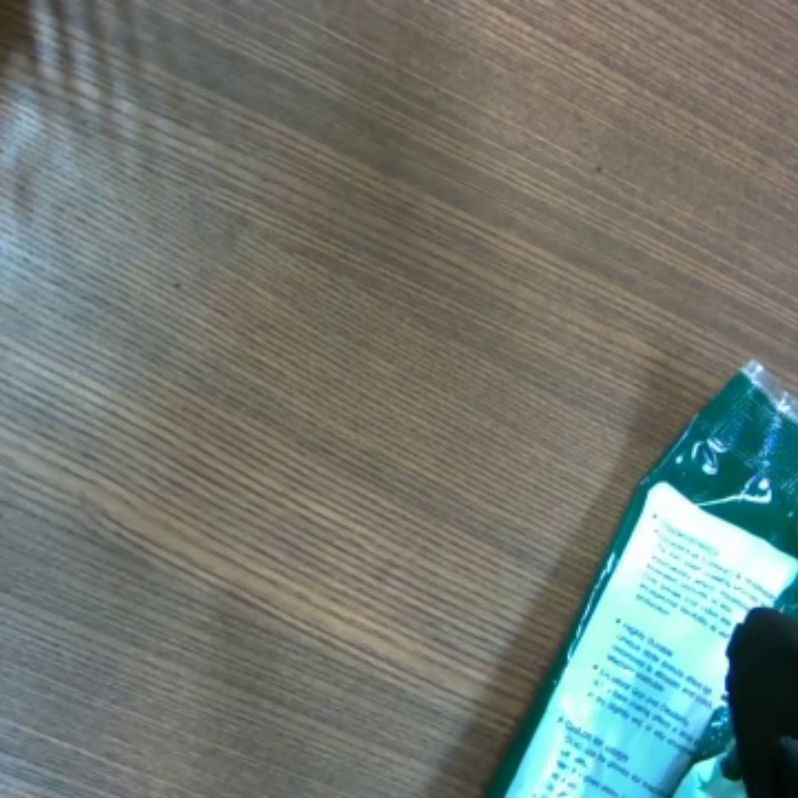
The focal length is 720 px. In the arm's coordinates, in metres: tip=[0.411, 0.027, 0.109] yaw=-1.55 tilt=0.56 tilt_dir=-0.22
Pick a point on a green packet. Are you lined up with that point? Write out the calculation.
Green packet: at (774, 522)
Where the gripper would land: (291, 547)
Gap right in the image ≈ 0.153 m
Gap up in the image ≈ 0.007 m
Image right, in the arm's axes = (cos(yaw), sin(yaw)) = (cos(-1.55), sin(-1.55)) = (0.021, -1.000)
Image up, in the arm's axes = (-sin(yaw), cos(yaw)) = (1.000, 0.021)
Move = gap right · image right + gap up · image up = 0.153 · (0.021, -1.000) + 0.007 · (1.000, 0.021) = (0.010, -0.153) m
Goal = tip + move = (0.411, 0.027) + (0.010, -0.153) = (0.421, -0.126) m
Length of the move = √(0.010² + (-0.153)²) = 0.153 m
Lined up (within 0.02 m)? 0.153 ≥ 0.02, so no
